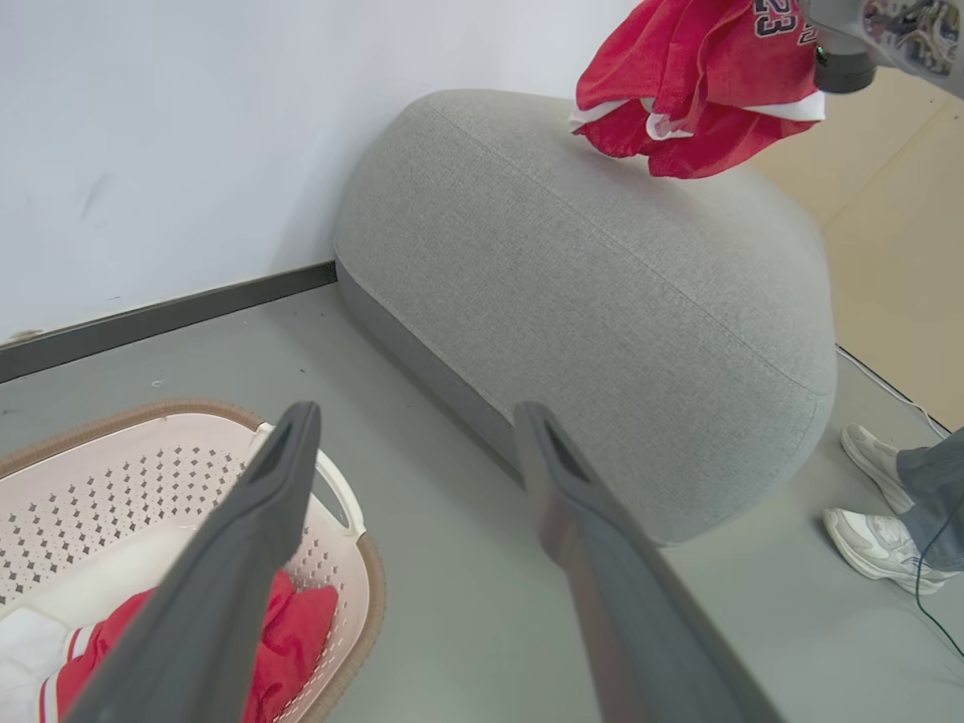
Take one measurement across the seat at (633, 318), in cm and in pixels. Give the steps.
Physical size ≈ 56.0 cm
Edges: (354, 170), (828, 422)
Size in the image = √((828 − 354)² + (422 − 170)²) = 537 px
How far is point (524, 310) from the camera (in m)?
0.51
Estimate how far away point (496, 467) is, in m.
0.66
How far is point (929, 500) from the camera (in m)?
0.86
